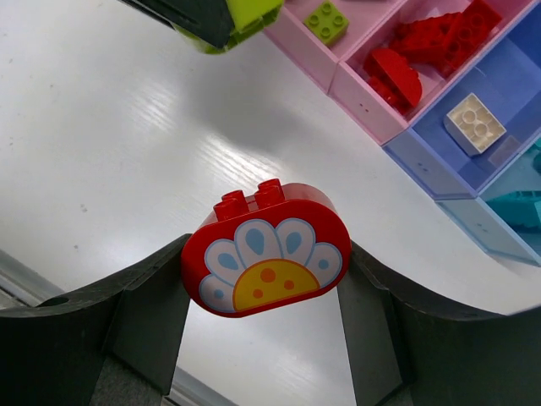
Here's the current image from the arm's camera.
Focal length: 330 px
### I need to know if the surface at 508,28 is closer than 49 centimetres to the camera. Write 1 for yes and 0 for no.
1

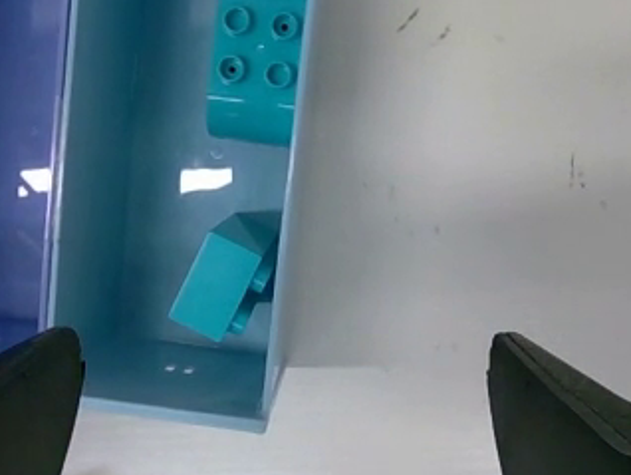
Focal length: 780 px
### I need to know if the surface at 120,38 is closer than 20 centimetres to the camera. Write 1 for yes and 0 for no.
0

